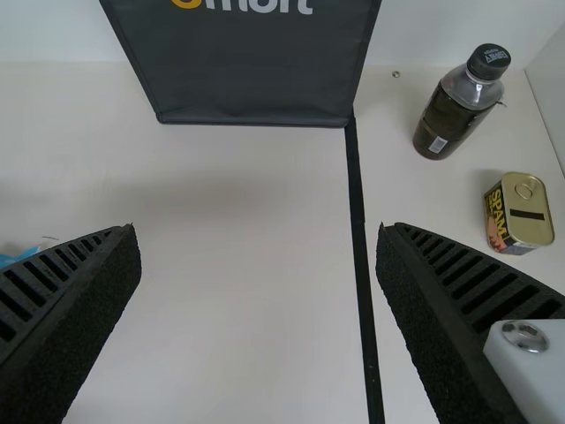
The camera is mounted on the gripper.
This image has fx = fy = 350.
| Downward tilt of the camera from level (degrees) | 65 |
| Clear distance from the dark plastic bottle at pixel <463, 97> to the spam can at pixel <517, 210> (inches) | 2.7 |
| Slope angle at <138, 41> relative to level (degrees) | 89 |
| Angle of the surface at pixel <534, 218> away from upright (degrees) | 90 |
